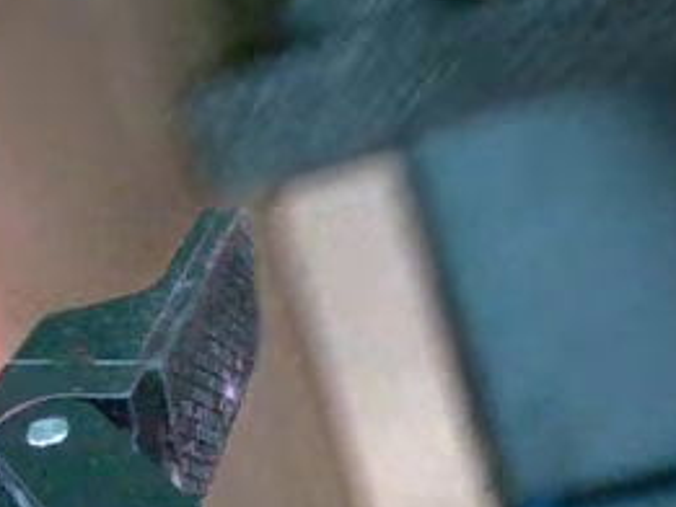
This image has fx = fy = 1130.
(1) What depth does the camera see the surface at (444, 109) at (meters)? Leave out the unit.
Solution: 0.370
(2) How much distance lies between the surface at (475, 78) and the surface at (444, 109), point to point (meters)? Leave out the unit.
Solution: 0.015
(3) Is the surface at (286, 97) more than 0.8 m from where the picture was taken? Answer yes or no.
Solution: No.
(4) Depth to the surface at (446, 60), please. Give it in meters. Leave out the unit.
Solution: 0.364
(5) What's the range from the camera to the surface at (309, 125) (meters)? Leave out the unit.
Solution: 0.386
